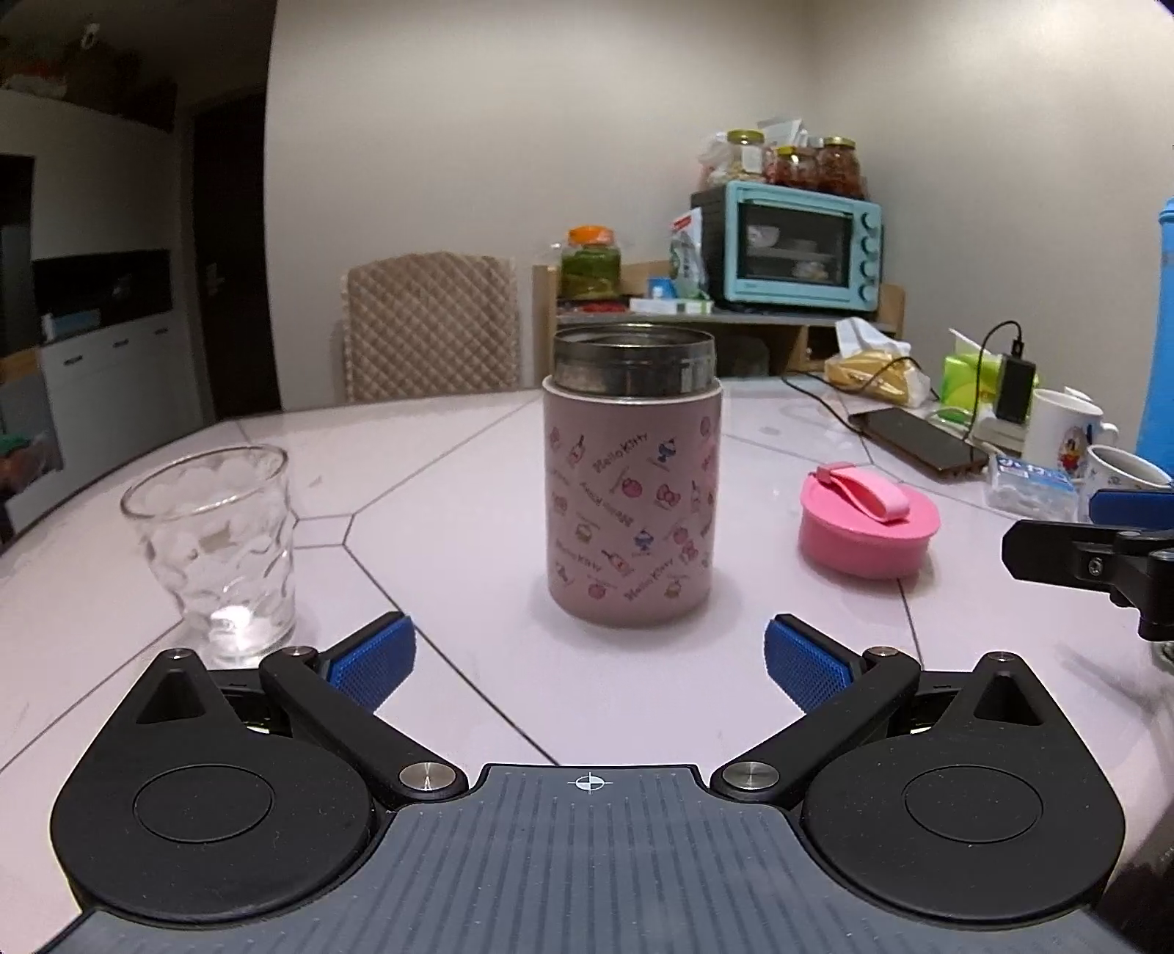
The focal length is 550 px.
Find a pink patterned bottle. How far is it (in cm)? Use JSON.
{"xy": [633, 395], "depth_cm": 21.3}
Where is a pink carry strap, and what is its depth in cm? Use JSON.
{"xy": [874, 494], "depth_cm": 27.3}
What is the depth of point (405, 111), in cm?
110.9
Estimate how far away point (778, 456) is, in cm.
46.0
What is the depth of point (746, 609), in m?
0.261
